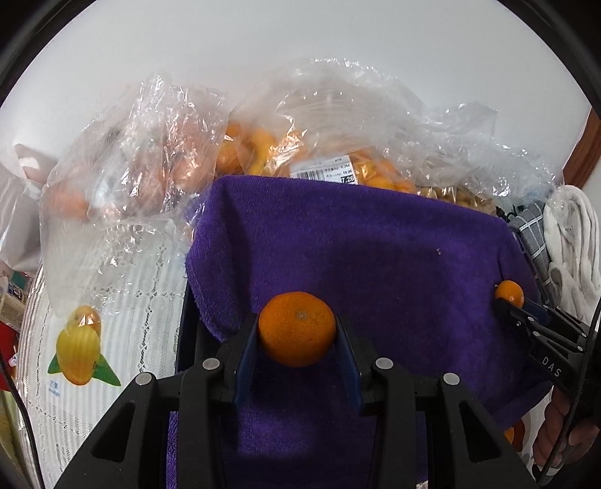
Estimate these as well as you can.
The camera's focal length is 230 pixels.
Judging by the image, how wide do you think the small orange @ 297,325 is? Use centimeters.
roughly 3.6 centimeters

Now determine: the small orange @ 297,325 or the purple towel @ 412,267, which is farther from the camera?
The purple towel is the more distant one.

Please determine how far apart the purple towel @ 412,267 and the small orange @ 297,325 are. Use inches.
Just about 5.0 inches.

